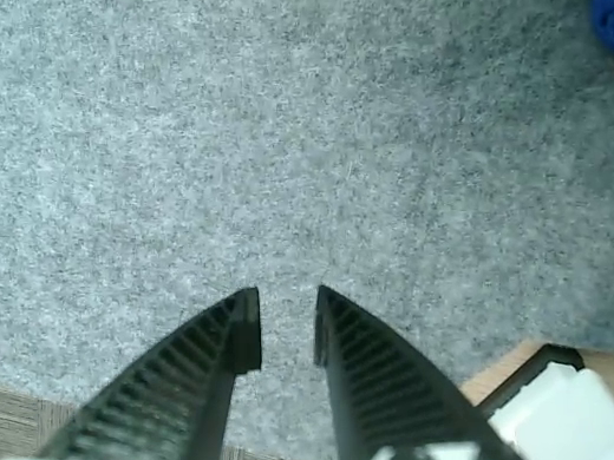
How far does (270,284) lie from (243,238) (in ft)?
0.08

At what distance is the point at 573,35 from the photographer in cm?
19.9

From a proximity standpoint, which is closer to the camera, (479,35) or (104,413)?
(104,413)

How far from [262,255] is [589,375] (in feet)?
0.45

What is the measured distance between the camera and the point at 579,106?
0.21 meters

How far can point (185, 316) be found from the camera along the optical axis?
0.854 feet

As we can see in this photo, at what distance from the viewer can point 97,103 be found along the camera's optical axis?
23.6cm

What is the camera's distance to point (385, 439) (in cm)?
8.4

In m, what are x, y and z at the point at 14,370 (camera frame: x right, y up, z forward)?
(-0.157, -0.076, 0.285)

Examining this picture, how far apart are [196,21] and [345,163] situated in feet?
0.28

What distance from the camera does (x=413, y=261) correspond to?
233 mm

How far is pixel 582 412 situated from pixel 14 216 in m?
0.26

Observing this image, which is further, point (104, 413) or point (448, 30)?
point (448, 30)

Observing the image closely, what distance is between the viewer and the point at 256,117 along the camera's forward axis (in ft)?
0.74

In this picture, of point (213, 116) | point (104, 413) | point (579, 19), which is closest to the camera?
point (104, 413)

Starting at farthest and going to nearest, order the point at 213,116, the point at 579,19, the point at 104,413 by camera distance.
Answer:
the point at 213,116
the point at 579,19
the point at 104,413

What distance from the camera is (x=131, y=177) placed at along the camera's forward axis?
0.798 ft

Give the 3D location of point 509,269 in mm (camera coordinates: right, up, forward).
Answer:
(84, -16, 225)

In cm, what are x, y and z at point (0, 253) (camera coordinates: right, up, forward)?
(-15.5, -1.2, 26.7)

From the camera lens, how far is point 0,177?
10.03 inches

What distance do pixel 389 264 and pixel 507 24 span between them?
0.11 meters

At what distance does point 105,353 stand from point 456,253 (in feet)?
0.59

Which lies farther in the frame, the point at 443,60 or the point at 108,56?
the point at 108,56
